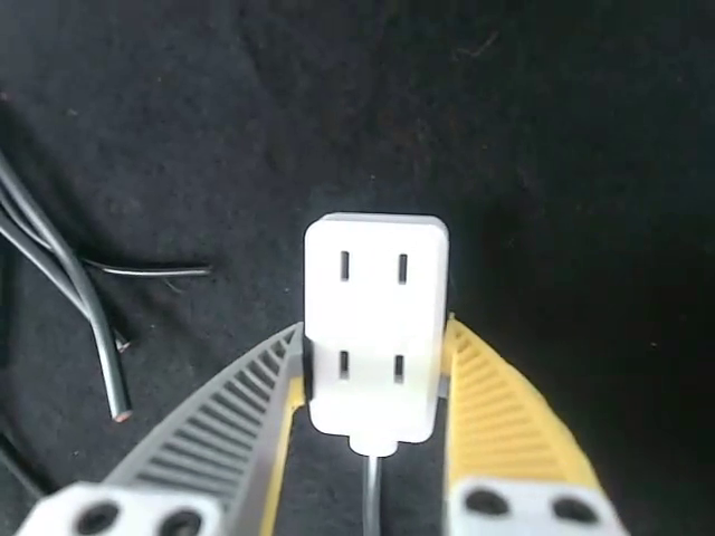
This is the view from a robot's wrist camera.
At what distance from the camera does the point at (682, 170) appear?
Answer: ~11.6 cm.
In this picture, how far from the camera is the point at (303, 88)?
Answer: ~13.3 cm.
Measure the white outlet socket @ (377, 324) to the point at (682, 170), straight line.
Answer: ~7.8 cm.
Compared with the point at (333, 444), is the point at (278, 442) farther from the camera?
Answer: No.
What depth would a depth sensor at the camera report for the white outlet socket @ (377, 324)?
Answer: ~11.1 cm.
the depth at the point at (656, 431)?
Answer: ~12.5 cm.
